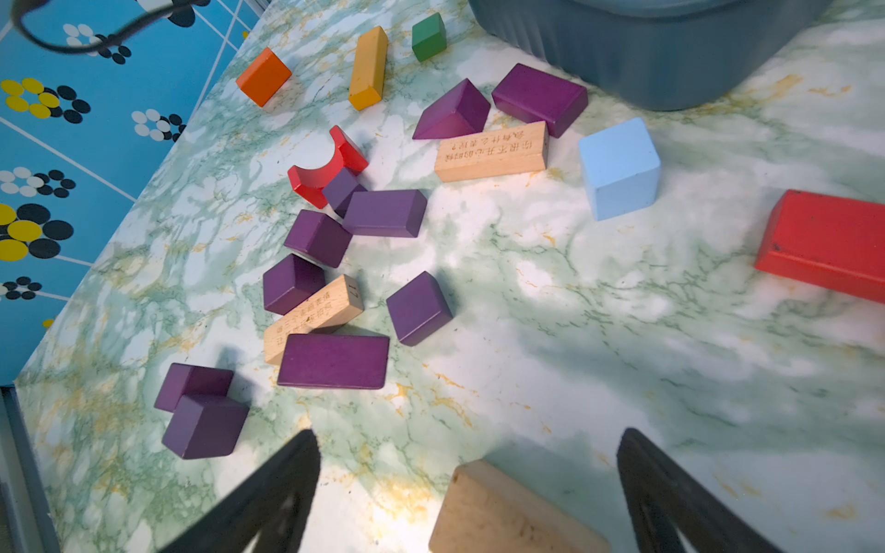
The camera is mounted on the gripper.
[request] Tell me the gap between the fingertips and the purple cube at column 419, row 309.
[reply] Approx. 91mm
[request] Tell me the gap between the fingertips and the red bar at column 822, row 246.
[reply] Approx. 151mm
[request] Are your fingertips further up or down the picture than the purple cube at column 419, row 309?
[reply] Down
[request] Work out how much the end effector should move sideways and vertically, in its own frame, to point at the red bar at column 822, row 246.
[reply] 136mm to the right / 43mm up
